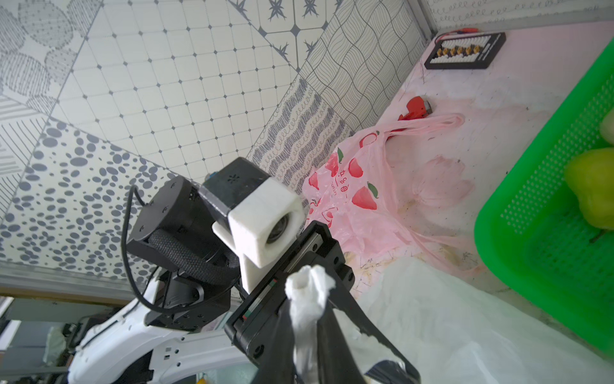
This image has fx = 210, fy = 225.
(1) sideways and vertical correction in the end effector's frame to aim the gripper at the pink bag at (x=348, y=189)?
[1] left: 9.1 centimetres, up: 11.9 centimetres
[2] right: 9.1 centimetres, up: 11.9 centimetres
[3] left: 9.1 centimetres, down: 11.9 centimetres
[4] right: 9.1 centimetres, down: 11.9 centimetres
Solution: [4]
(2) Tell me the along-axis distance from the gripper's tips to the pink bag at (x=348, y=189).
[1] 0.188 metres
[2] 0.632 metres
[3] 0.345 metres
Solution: [3]
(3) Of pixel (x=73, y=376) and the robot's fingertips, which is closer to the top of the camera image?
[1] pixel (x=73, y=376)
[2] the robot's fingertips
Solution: [2]
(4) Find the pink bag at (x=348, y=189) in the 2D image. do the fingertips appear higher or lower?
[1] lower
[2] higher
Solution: [1]
